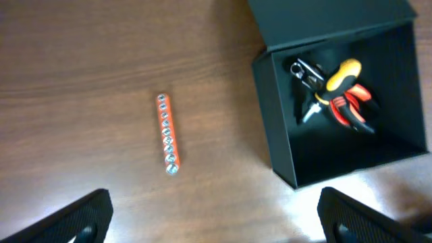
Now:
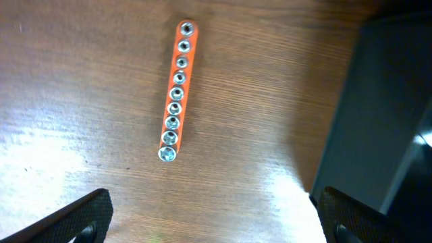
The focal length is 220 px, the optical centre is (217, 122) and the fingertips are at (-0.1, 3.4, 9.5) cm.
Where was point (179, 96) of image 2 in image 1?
[169, 133]
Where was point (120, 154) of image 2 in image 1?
[144, 182]
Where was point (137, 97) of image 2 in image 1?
[145, 143]
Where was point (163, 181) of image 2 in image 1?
[176, 191]
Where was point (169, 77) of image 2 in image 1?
[159, 124]
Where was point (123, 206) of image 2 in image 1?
[156, 219]
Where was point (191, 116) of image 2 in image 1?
[180, 143]
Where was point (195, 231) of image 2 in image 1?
[210, 224]
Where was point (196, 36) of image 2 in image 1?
[167, 99]
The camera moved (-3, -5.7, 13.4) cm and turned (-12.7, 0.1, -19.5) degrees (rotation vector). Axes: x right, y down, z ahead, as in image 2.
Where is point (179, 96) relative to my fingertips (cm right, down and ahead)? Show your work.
Match in image 1: (169, 133)
Lens distortion: small
Without the rotation = (169, 133) rotated by (12.7, -0.1, 19.5) degrees = (175, 68)
Shift in y = 68 − 96 = -28 px
Pixels from centre = 68 − 122 = -54 px
Depth = (focal length × move down − pixels from centre × move ahead) / shift = (220 × (-5.7) − (-54) × 13.4) / (-28) = (-1254 − (-723.6)) / (-28) = -530.4 / (-28) = 18.9 cm
Right of the camera = (x − centre x) × depth / focal length = (179 − 217) × 18.9 / 220 = -3.3 cm
Down from the camera = (y − centre y) × depth / focal length = (96 − 122) × 18.9 / 220 = -2.2 cm
From the fingertips = (right, down, depth) − fingertips = (-3.3, -2.2, 18.9) − (-0.1, 3.4, 9.5) = (-3.2, -5.6, 9.4) cm
Between the fingers? no
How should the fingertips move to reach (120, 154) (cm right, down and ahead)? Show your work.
Match in image 1: (144, 182)
Lens distortion: small
Without the rotation = (144, 182) rotated by (12.7, -0.1, 19.5) degrees = (138, 106)
Shift in y = 106 − 154 = -48 px
Pixels from centre = 106 − 122 = -16 px
Depth = (focal length × move down − pixels from centre × move ahead) / shift = (220 × (-5.7) − (-16) × 13.4) / (-48) = (-1254 − (-214.4)) / (-48) = -1039.6 / (-48) = 21.7 cm
Right of the camera = (x − centre x) × depth / focal length = (120 − 217) × 21.7 / 220 = -9.6 cm
Down from the camera = (y − centre y) × depth / focal length = (154 − 122) × 21.7 / 220 = 3.2 cm
From the fingertips = (right, down, depth) − fingertips = (-9.6, 3.2, 21.7) − (-0.1, 3.4, 9.5) = (-9.5, -0.2, 12.2) cm
Between the fingers? no
